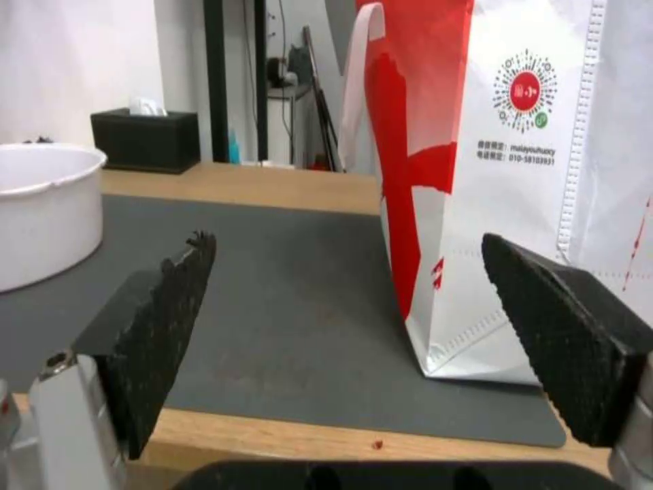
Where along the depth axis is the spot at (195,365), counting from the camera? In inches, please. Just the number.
12

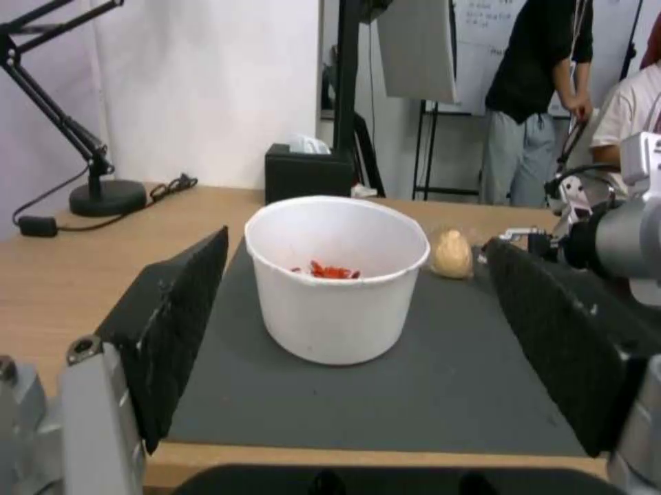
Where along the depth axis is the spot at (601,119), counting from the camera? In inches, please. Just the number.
73

